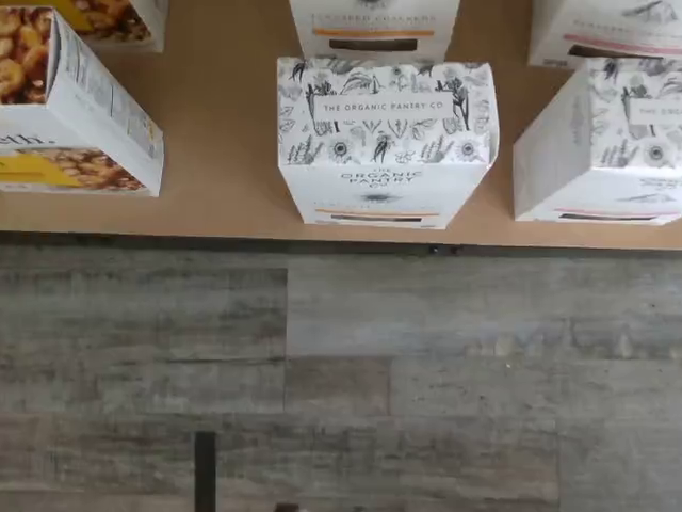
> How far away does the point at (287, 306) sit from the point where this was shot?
606 millimeters
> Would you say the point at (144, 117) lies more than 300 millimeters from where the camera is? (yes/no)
yes
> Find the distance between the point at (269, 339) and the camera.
601 millimeters
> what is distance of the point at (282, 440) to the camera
588 millimeters
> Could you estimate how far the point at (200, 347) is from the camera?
601 millimeters
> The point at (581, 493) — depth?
577 millimeters
